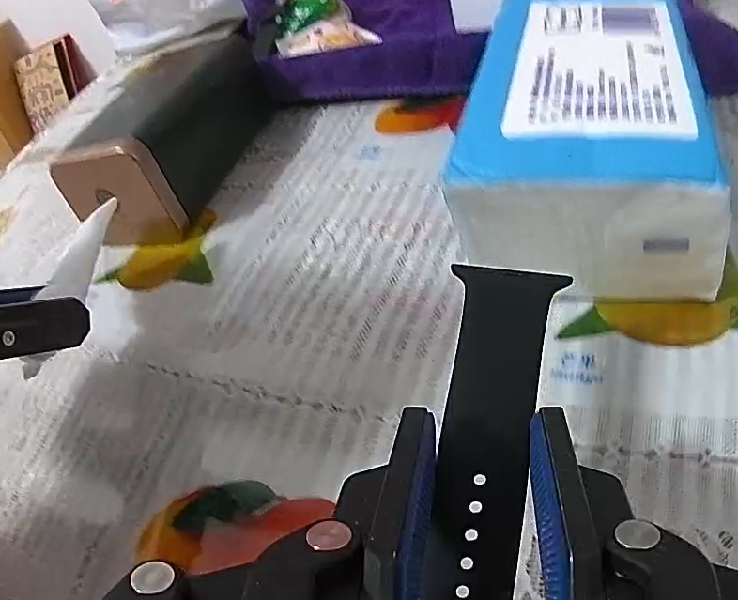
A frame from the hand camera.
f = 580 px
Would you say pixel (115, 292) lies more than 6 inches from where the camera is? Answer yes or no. yes
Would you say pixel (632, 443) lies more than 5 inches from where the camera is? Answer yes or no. yes
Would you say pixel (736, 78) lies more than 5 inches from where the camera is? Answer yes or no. yes
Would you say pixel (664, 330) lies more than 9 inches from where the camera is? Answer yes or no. no
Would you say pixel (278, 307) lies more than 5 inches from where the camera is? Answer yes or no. yes
